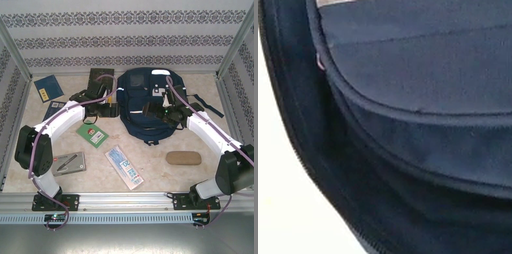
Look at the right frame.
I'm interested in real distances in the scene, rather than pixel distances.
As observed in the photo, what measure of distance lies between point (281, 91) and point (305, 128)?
0.86 inches

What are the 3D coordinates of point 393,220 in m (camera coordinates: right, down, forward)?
(0.004, 0.039, 0.222)

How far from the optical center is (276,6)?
26.4 centimetres

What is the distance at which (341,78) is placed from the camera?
0.23m

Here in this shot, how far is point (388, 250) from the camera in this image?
21.1 cm

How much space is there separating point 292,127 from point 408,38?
73 millimetres

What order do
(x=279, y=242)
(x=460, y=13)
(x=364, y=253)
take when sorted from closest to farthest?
(x=460, y=13), (x=364, y=253), (x=279, y=242)

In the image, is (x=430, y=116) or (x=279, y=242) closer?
(x=430, y=116)

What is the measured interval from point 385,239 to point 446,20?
0.09m

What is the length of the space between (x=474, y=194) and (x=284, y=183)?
5.76 inches

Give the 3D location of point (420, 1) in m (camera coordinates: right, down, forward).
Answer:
(0.014, -0.050, 0.203)

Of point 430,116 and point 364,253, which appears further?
point 364,253

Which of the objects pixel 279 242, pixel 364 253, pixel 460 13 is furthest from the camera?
pixel 279 242

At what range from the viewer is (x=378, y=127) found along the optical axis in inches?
8.99

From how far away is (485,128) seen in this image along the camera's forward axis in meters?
0.20

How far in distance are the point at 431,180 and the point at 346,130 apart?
5.2cm

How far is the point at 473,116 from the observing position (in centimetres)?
19.5

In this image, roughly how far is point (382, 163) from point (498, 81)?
7.1cm

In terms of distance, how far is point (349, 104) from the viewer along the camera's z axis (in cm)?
23.6

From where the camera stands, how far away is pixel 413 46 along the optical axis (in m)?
0.21

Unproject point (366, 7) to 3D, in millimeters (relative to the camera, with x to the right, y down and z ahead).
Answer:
(-8, -51, 216)

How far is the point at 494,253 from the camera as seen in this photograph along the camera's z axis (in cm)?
20.1
